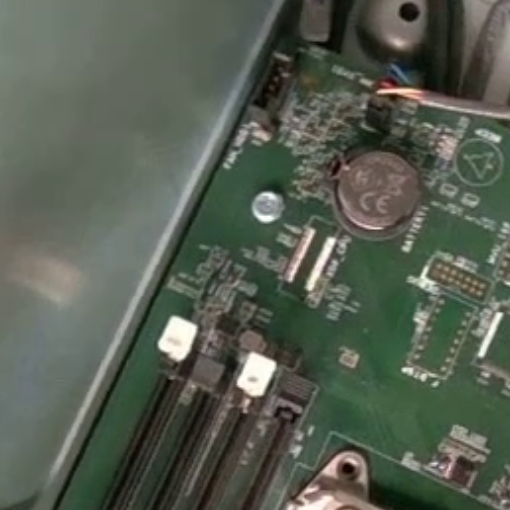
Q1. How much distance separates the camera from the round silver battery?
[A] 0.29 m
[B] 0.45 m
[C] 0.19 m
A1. [C]

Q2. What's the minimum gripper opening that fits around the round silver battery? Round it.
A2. 0.02 m

